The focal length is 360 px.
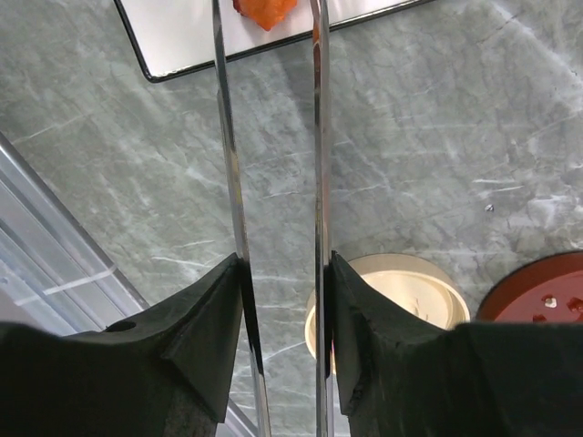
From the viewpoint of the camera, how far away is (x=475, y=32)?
0.17m

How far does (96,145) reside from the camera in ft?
0.70

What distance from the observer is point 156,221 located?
0.24 meters

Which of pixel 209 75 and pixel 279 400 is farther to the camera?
pixel 279 400

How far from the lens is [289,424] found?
0.36 meters

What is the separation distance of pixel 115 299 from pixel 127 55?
0.18 meters

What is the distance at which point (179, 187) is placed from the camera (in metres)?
0.23

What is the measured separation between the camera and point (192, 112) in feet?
0.66

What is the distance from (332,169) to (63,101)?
158mm

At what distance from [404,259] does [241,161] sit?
12.5 centimetres

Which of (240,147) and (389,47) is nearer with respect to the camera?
(389,47)

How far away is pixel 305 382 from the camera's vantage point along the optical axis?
0.32 metres

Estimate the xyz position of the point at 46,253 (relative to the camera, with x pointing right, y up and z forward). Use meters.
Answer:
(-0.181, -0.027, 0.255)

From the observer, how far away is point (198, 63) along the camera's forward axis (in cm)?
16.6

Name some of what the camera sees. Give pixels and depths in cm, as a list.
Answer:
- white plate [173, 27]: 16.0 cm
- grey marbled table [437, 137]: 20.3 cm

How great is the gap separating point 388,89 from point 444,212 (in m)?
0.09

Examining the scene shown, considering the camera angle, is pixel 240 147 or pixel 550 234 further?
pixel 550 234

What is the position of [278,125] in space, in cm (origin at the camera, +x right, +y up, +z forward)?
(-1.1, 5.2, 20.3)
